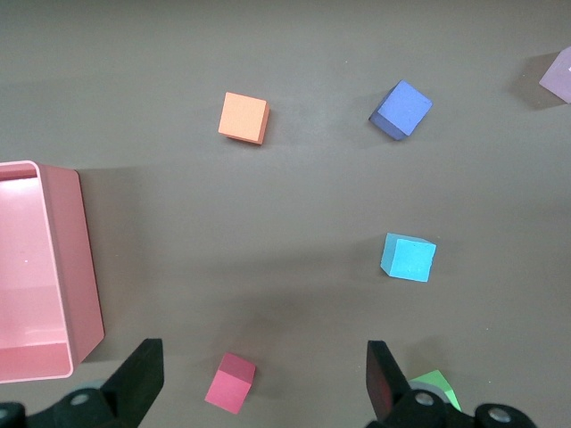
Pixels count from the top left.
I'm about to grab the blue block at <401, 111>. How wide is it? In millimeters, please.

That'd be about 62 mm.

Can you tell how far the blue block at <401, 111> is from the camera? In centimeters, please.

Approximately 49.5 cm.

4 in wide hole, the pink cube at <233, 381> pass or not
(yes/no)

yes

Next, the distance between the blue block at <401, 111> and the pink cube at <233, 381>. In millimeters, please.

roughly 484 mm

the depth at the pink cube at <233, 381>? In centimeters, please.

I'd estimate 54.3 cm.

